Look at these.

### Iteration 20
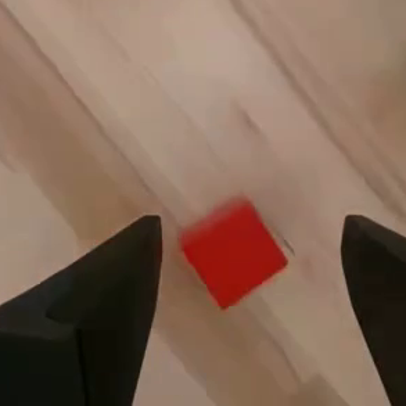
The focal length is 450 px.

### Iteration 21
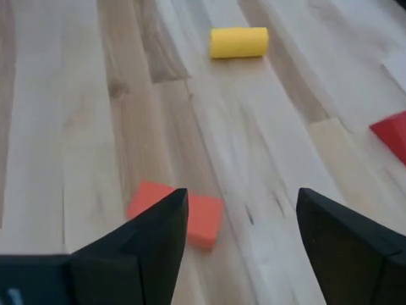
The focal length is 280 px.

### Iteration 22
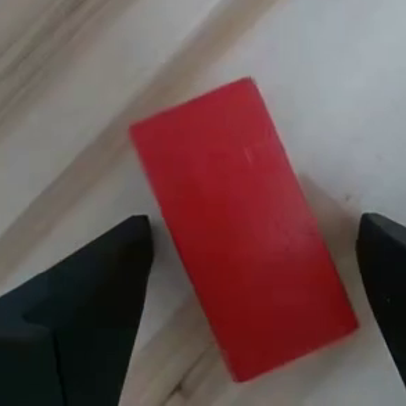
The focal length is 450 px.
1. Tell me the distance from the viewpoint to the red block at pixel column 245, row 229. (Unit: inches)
3.1 inches
